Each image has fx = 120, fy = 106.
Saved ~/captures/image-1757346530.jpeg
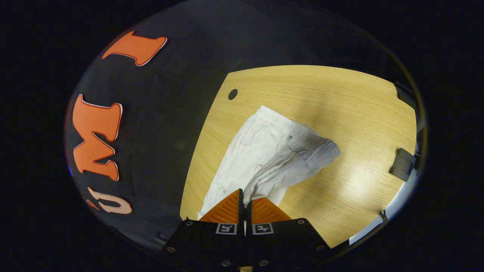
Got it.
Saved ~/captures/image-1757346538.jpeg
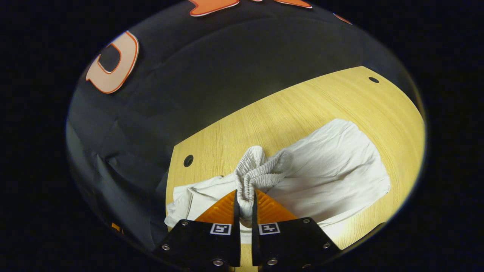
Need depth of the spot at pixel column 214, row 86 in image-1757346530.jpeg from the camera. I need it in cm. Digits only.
54
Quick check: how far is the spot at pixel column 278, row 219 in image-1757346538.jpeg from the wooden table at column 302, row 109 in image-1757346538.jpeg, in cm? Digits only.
34
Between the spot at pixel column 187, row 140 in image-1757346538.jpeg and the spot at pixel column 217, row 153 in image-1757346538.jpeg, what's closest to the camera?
spot at pixel column 217, row 153 in image-1757346538.jpeg
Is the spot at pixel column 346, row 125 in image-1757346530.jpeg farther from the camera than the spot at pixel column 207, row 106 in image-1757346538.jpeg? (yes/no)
No.
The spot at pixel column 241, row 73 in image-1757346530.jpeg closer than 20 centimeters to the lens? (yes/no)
No.
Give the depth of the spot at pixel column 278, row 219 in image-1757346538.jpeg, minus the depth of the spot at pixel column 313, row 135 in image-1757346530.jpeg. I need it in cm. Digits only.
-14
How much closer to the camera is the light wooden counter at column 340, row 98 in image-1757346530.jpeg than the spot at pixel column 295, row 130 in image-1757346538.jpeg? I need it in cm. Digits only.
11
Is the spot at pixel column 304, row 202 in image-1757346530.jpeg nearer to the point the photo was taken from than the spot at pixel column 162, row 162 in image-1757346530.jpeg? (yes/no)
Yes.
